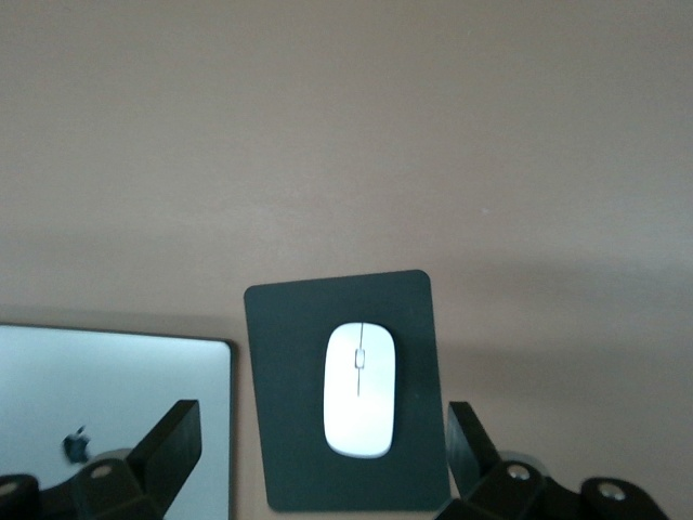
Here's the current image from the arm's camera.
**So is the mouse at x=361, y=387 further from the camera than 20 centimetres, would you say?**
yes

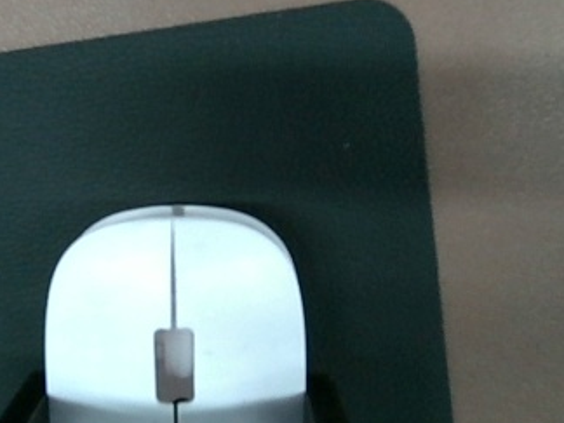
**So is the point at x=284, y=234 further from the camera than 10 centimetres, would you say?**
yes

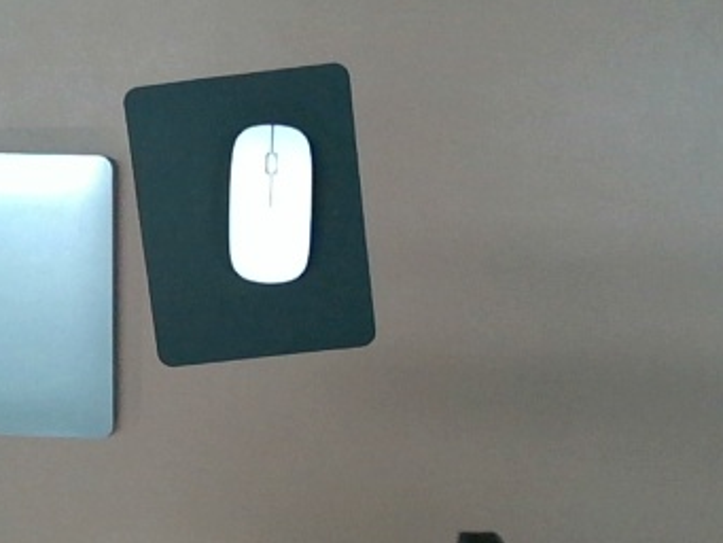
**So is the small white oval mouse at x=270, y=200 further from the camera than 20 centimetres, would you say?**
yes

